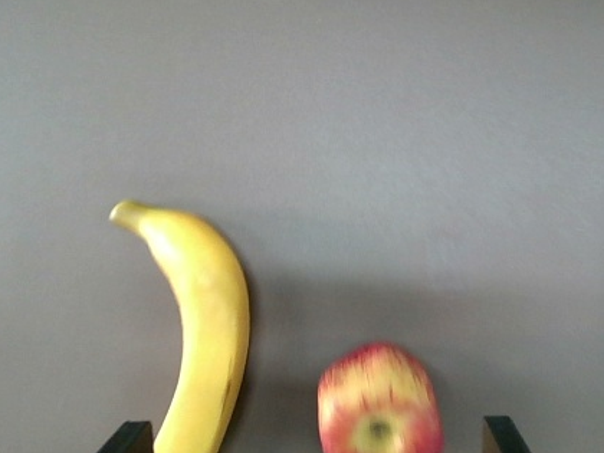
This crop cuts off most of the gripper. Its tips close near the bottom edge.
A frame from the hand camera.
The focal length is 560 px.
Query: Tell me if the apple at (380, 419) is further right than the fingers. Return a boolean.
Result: True
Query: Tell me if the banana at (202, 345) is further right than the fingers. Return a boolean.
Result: False
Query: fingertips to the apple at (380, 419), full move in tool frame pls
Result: 0.022 m to the right / 0.050 m down / 0.117 m forward
